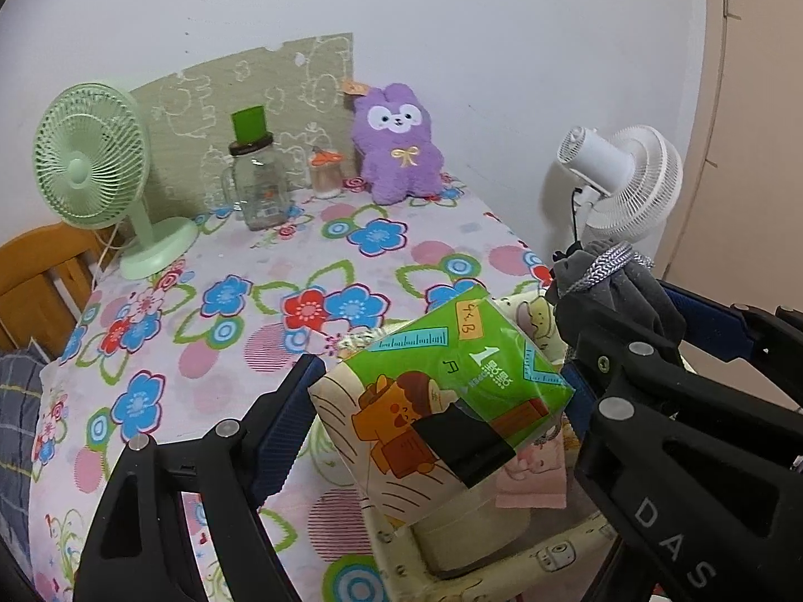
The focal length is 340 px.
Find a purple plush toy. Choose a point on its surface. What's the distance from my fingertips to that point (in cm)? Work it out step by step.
Where the fingertips would meet: at (439, 356), depth ≈ 13.1 cm
Purple plush toy: at (392, 127), depth ≈ 51.7 cm
Ahead = object depth − fingertip depth = 51.7 − 13.1 = 38.6 cm
Right of the fingertips ≈ -7.8 cm
Down from the fingertips ≈ -25.9 cm
Distance = √(ahead² + right² + down²) = √(38.6² + (-7.8)² + (-25.9)²) = 47.1 cm
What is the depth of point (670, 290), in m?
0.12
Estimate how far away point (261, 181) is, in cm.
44.8
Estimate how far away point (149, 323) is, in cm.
32.0
